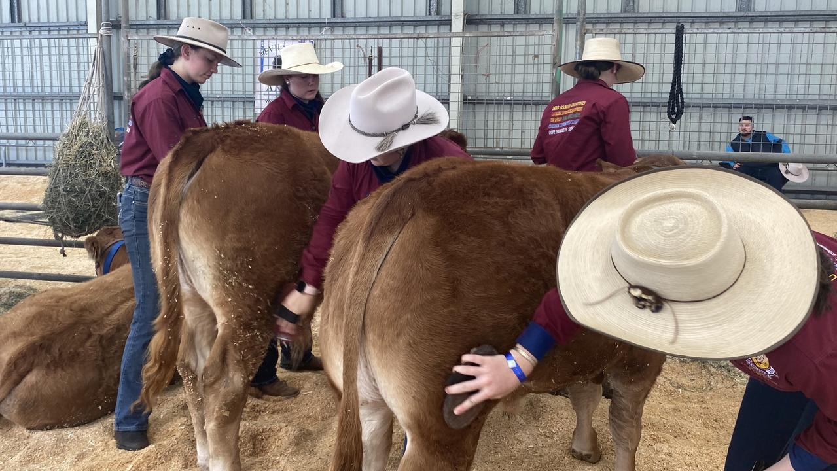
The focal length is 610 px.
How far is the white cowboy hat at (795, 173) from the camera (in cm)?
634.4
